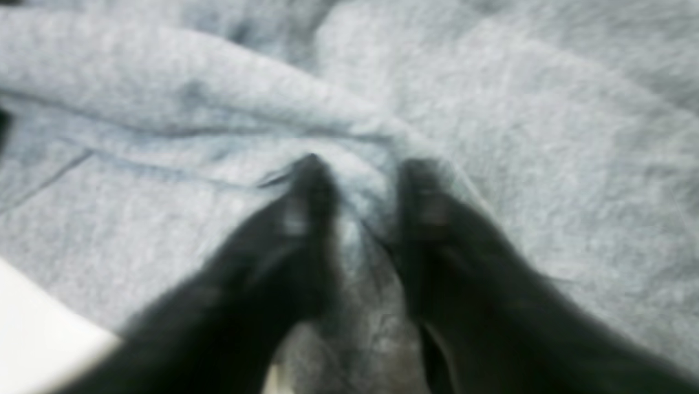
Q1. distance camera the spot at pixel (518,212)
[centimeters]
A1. 13.8 centimeters

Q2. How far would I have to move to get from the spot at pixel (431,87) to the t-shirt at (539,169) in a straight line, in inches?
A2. 2.0 inches

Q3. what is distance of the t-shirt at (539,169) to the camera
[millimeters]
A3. 139 millimeters

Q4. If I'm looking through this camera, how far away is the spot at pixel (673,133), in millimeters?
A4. 142 millimeters

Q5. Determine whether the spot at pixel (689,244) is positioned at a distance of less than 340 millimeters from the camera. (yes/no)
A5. yes

